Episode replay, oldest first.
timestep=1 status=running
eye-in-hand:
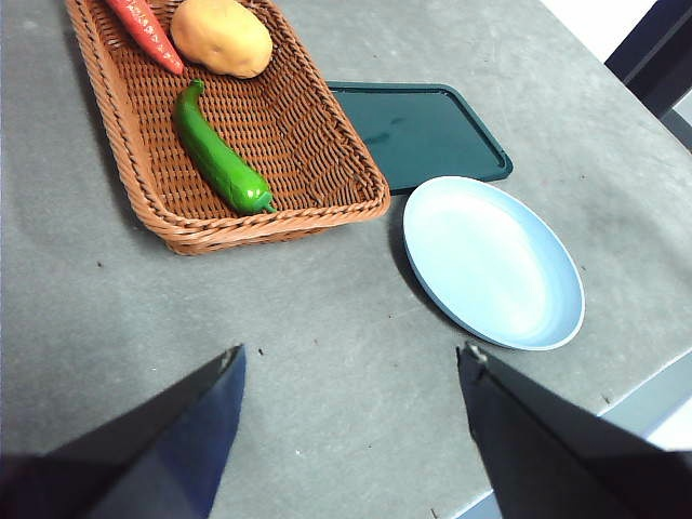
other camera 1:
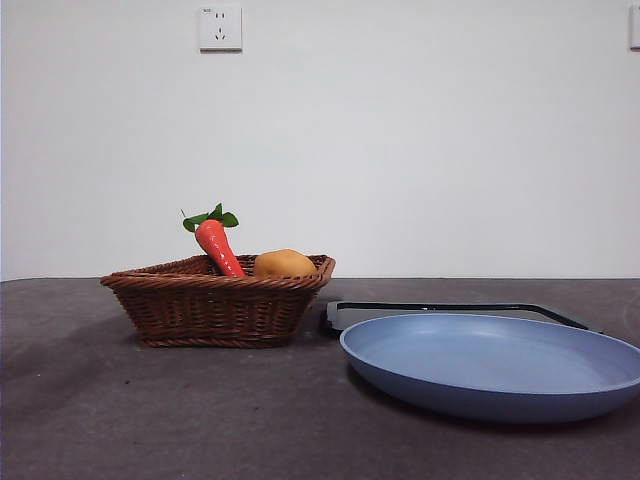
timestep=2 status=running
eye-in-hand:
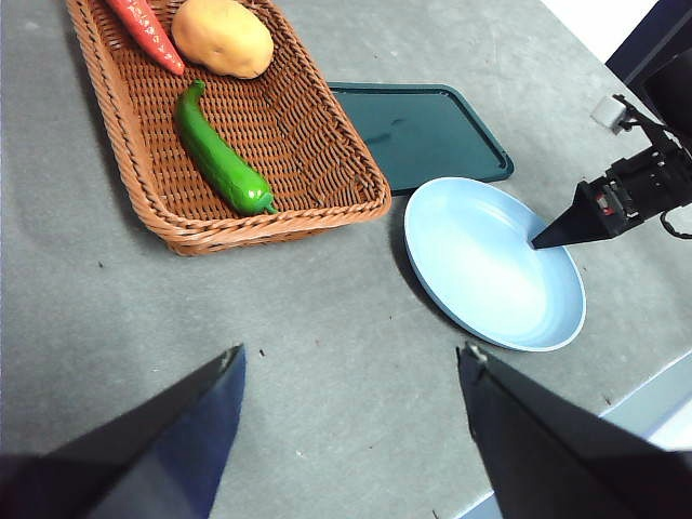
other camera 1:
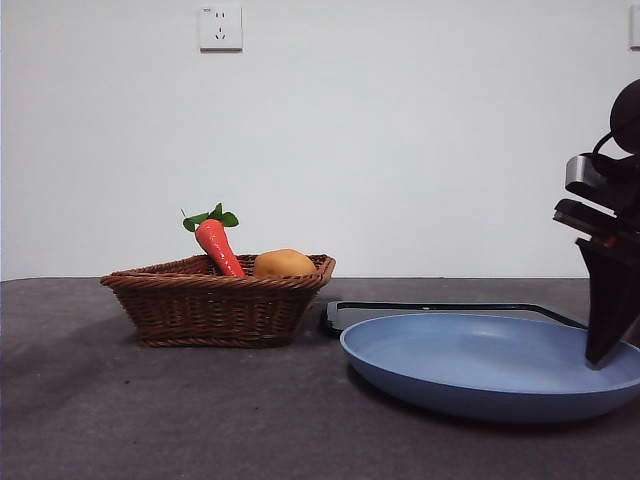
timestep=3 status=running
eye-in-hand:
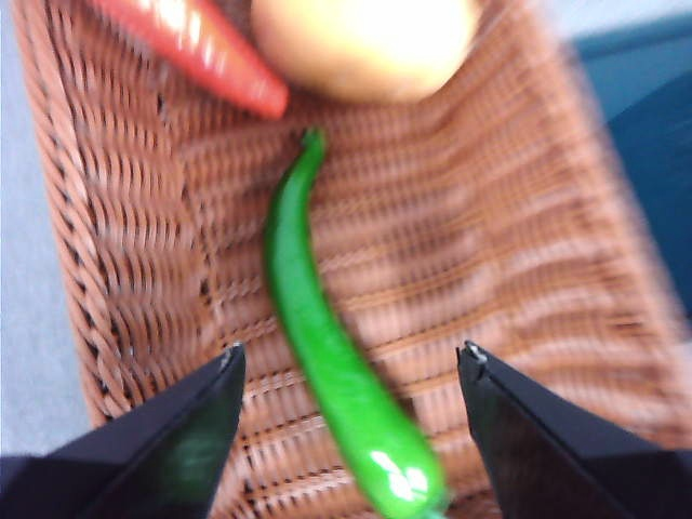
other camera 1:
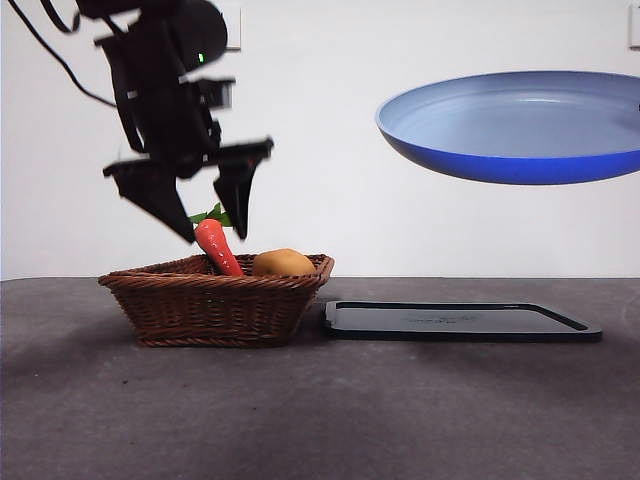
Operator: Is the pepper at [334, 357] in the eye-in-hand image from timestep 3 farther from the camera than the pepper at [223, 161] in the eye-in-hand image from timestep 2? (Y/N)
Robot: N.
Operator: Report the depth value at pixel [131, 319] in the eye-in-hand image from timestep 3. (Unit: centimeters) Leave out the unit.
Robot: 17.6
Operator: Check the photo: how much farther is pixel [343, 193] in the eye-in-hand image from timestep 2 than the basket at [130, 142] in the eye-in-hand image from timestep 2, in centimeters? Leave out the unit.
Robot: 9.5
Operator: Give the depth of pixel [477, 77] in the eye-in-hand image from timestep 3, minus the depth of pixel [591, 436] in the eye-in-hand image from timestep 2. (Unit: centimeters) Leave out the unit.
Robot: 14.4
